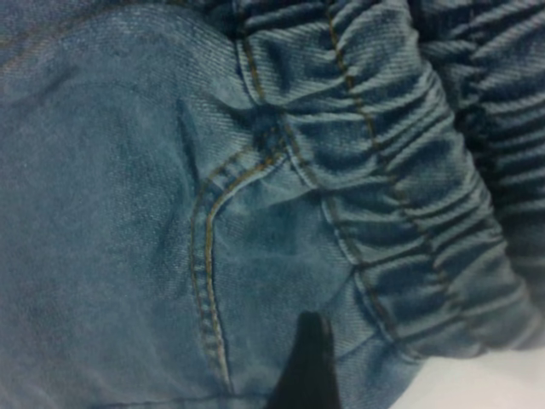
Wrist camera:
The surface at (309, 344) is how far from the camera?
approximately 10.7cm
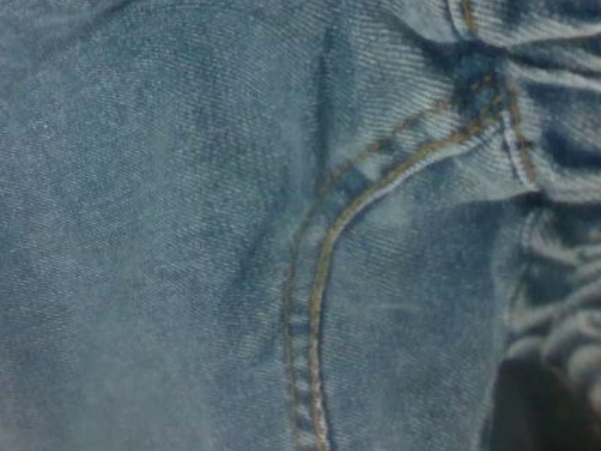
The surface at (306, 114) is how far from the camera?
approximately 16.8cm
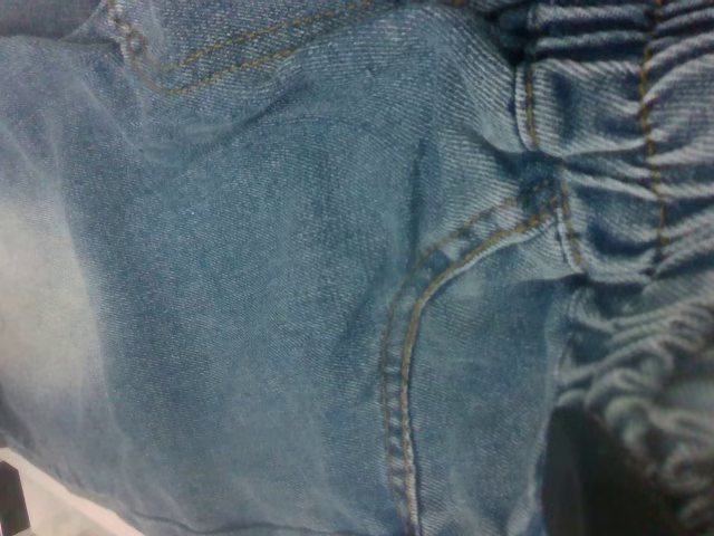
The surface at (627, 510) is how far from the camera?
approximately 9.0cm
